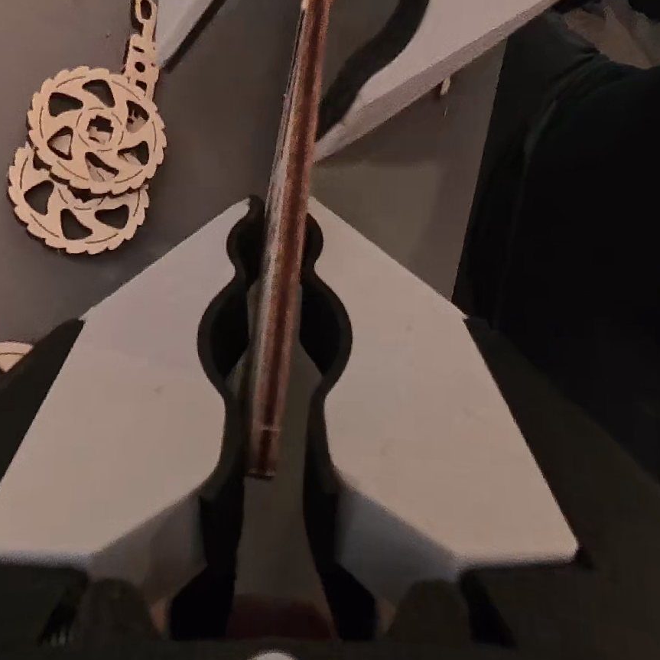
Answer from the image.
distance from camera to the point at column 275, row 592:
17.6 centimetres.
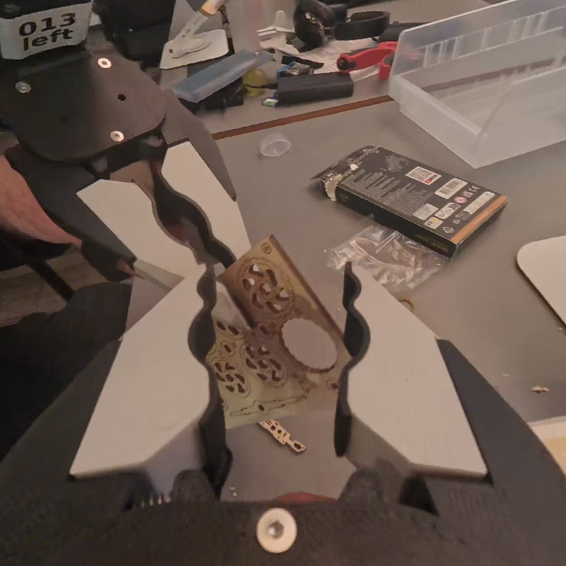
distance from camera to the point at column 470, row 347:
27.9 centimetres.
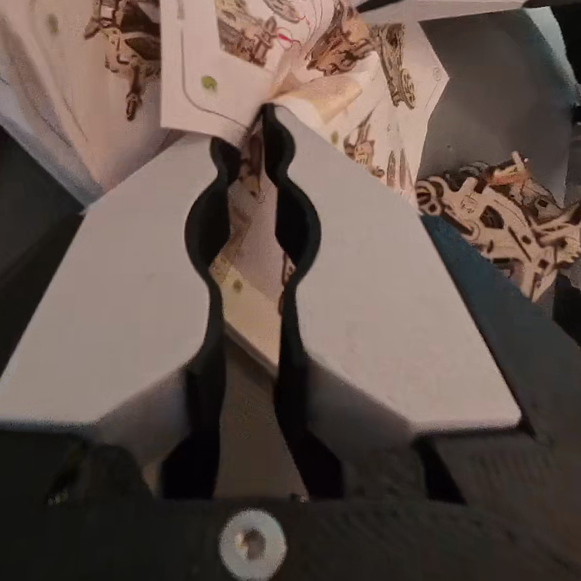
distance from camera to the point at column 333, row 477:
19.6 centimetres.
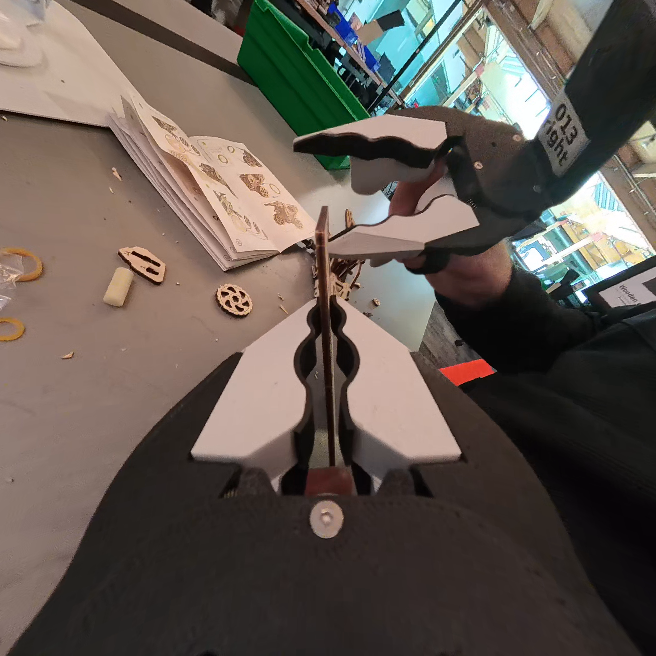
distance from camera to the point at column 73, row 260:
17.2 centimetres.
